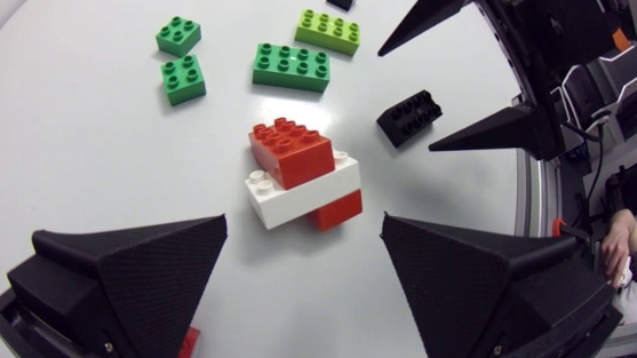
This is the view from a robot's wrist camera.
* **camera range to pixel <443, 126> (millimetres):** 251
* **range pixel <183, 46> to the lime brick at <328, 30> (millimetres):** 138
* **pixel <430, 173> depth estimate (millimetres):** 228
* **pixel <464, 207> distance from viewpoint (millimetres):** 229
